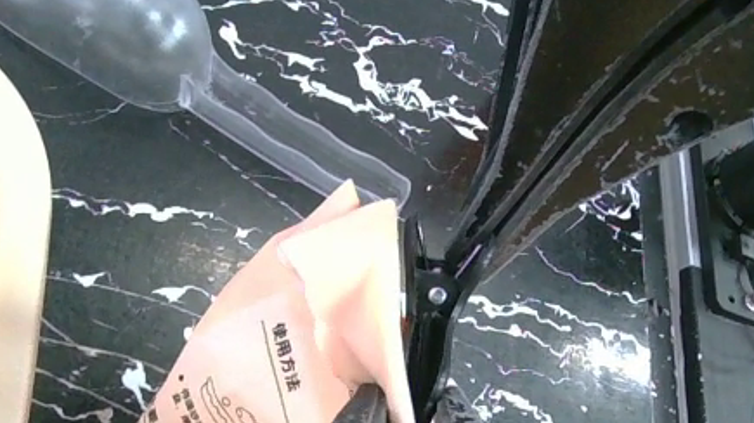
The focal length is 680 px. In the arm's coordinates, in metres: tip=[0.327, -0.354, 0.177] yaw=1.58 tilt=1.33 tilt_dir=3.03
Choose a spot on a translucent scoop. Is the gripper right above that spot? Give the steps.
Translucent scoop: pixel (113, 18)
Where the gripper would land: (409, 402)
Error right in the image ≈ -0.089 m
Error up in the image ≈ 0.194 m
Image right, in the arm's axes = (cos(yaw), sin(yaw)) = (cos(1.58), sin(1.58)) = (-0.009, 1.000)
Image up, in the arm's axes = (-sin(yaw), cos(yaw)) = (-1.000, -0.009)
Move = error right · image right + error up · image up = -0.089 · (-0.009, 1.000) + 0.194 · (-1.000, -0.009) = (-0.193, -0.091) m
Goal = tip + move = (0.327, -0.354) + (-0.193, -0.091) = (0.134, -0.445) m
Distance to move = √((-0.193)² + (-0.091)²) = 0.213 m
Lined up (within 0.02 m)? 0.213 ≥ 0.02, so no
